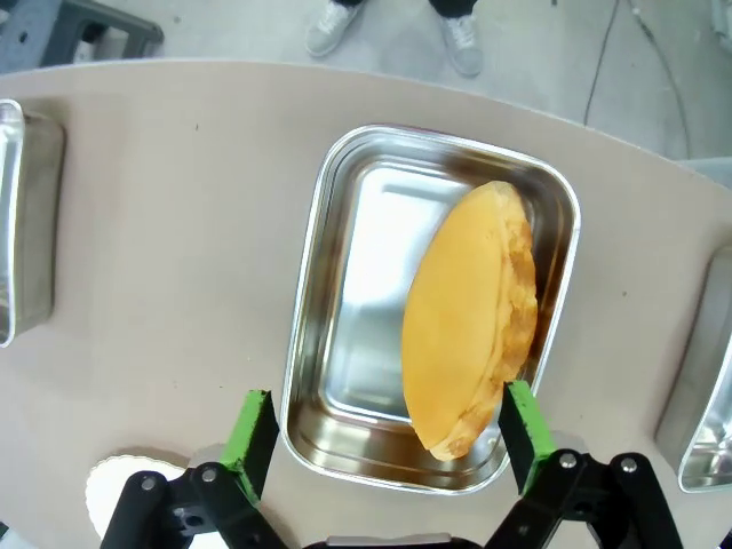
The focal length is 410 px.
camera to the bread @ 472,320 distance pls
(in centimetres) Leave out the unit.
19.2

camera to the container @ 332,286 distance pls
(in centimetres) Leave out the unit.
24.3

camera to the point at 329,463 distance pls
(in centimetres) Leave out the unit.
21.6

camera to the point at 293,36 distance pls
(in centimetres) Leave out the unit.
101.9

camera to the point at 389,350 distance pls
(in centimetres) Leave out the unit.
25.6

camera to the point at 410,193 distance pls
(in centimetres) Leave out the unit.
23.5

